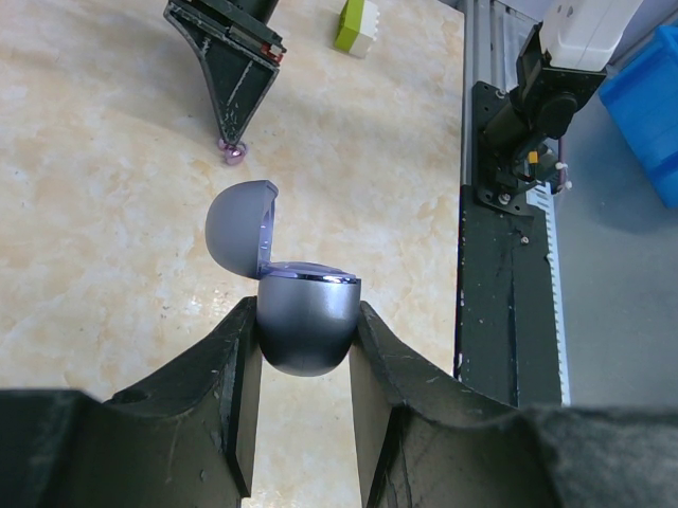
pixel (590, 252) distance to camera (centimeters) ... 57.7
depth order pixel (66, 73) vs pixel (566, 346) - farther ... pixel (566, 346)
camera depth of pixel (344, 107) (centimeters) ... 51.9
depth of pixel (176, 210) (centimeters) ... 38.7
